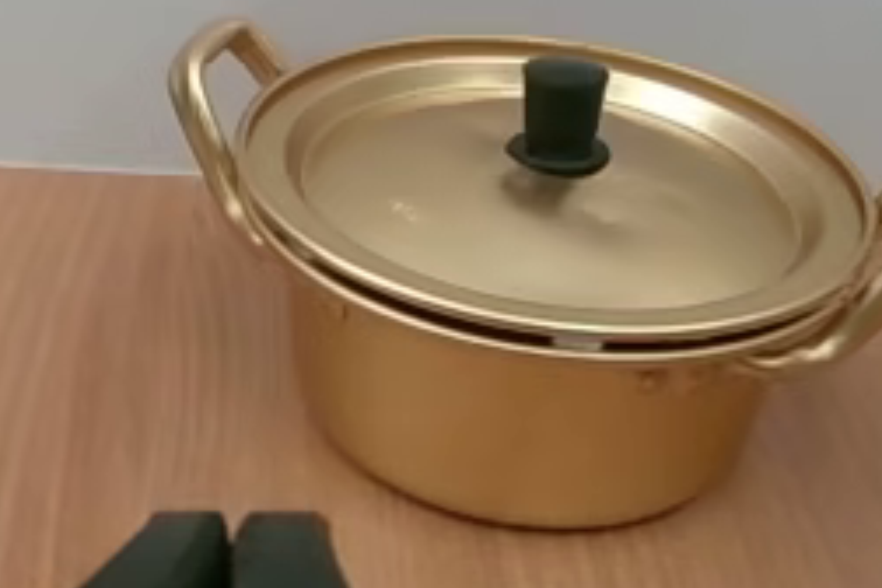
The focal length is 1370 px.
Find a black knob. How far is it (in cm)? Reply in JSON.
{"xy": [565, 89], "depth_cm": 34.4}
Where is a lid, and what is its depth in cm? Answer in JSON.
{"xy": [537, 187], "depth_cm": 34.5}
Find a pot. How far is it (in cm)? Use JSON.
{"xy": [558, 257], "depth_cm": 32.0}
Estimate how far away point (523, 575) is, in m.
0.329
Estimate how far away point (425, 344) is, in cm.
31.2
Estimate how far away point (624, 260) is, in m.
0.321
